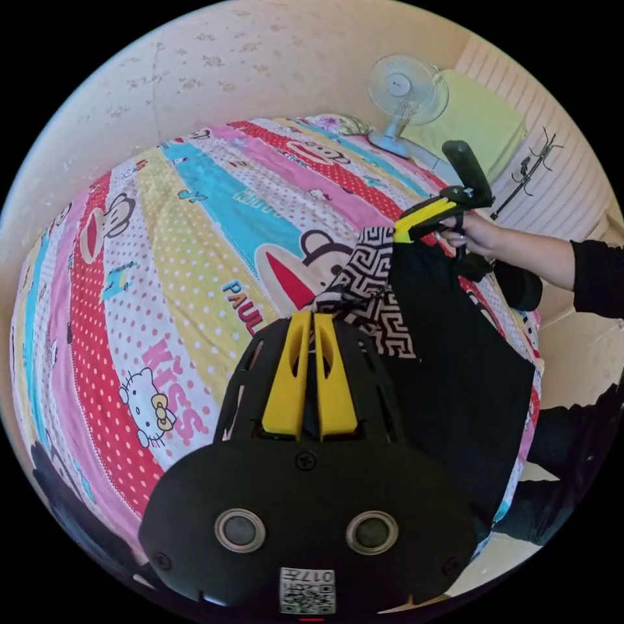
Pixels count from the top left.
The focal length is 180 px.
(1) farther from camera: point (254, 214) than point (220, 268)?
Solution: Yes.
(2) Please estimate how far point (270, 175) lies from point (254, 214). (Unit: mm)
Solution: Around 211 mm.
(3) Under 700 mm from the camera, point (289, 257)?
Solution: Yes.
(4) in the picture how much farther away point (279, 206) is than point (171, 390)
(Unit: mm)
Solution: Around 172 mm.
